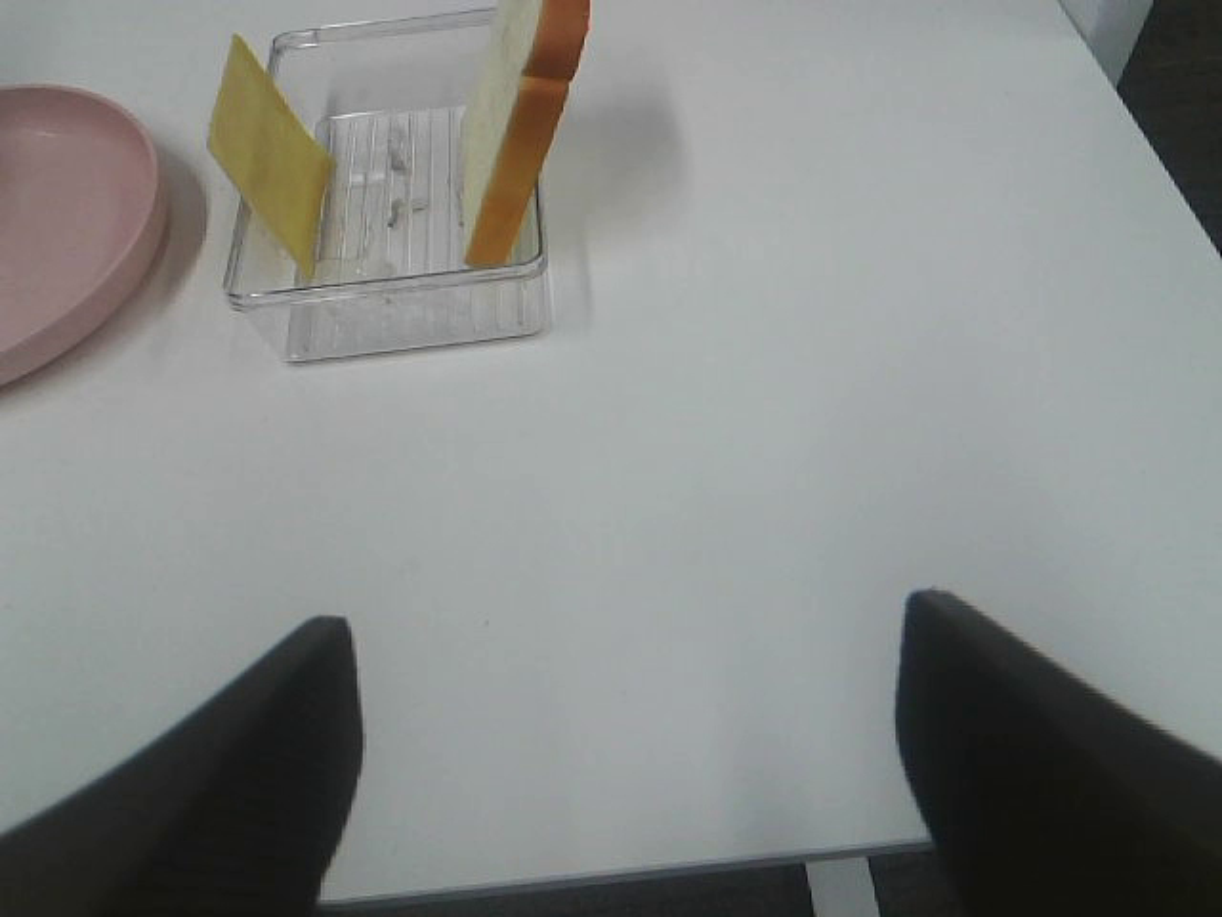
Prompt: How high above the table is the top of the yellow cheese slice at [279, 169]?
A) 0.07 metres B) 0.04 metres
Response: A) 0.07 metres

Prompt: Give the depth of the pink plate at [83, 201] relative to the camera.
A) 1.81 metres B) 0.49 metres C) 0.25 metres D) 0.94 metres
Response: B) 0.49 metres

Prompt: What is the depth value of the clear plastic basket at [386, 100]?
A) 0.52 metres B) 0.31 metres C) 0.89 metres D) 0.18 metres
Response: A) 0.52 metres

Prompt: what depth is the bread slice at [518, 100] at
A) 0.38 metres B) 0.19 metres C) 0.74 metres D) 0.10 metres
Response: A) 0.38 metres

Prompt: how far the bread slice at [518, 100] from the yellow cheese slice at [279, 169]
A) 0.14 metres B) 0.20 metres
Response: A) 0.14 metres

